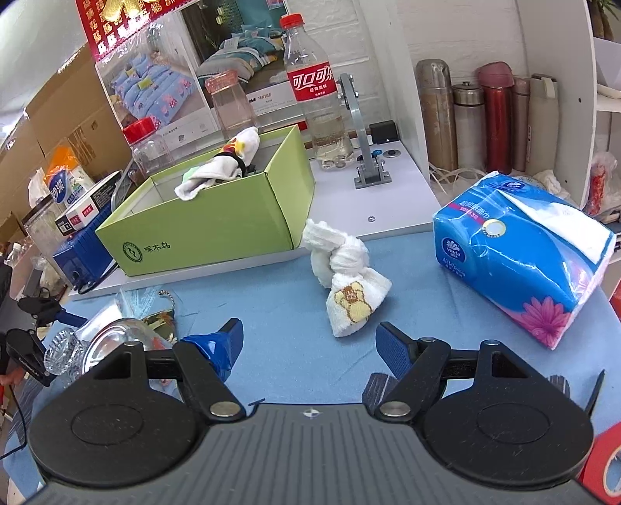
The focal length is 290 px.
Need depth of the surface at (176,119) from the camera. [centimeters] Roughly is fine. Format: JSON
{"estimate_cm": 47}
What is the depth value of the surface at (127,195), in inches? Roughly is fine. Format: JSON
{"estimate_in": 17}
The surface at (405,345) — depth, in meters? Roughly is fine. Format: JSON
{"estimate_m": 0.09}
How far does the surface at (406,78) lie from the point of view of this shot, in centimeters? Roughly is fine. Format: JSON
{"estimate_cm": 29}
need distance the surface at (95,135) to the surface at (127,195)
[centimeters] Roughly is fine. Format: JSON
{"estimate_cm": 26}
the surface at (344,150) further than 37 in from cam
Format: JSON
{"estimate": false}
